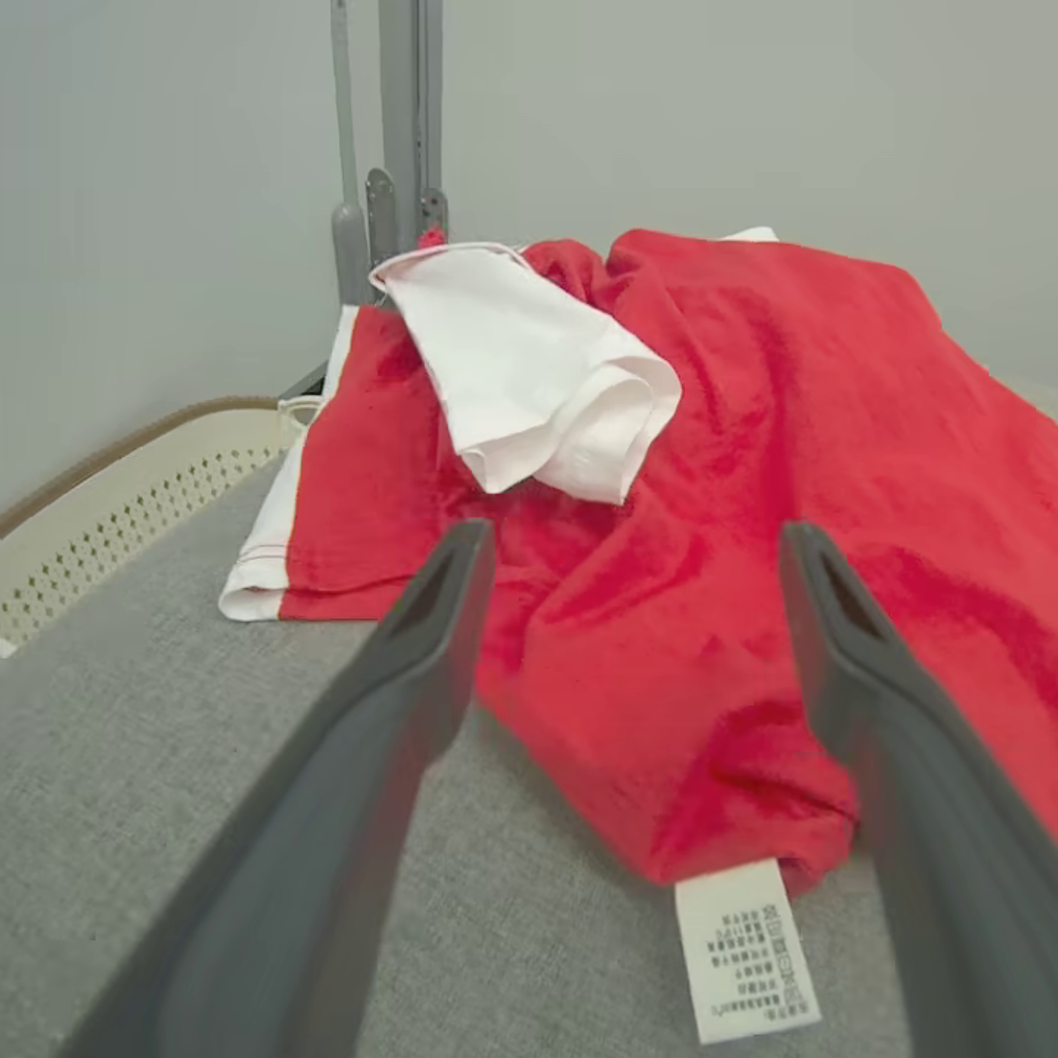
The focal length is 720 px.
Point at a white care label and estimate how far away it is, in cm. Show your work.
Pixel: (753, 989)
Opposite edges: (688, 966), (798, 939)
Apparent size = √((798 - 688)² + (966 - 939)²) = 113 px
Physical size ≈ 2.5 cm
Depth = focal length · physical size / apparent size = 720 · 2.5 / 113 = 15.9 cm
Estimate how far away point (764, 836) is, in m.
0.163
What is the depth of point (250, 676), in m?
0.210
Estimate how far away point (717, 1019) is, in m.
0.149
